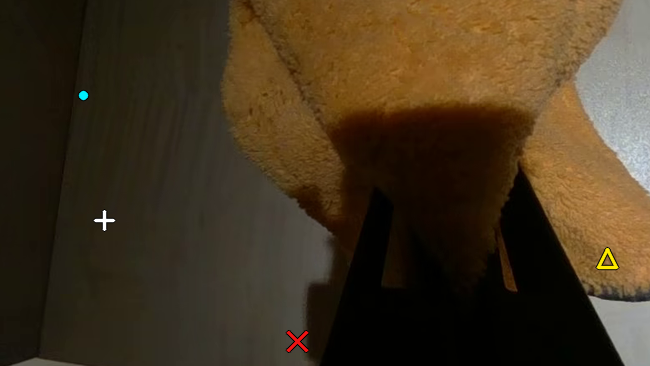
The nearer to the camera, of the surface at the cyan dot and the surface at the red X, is the surface at the red X.
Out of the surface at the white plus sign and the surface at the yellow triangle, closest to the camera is the surface at the yellow triangle.
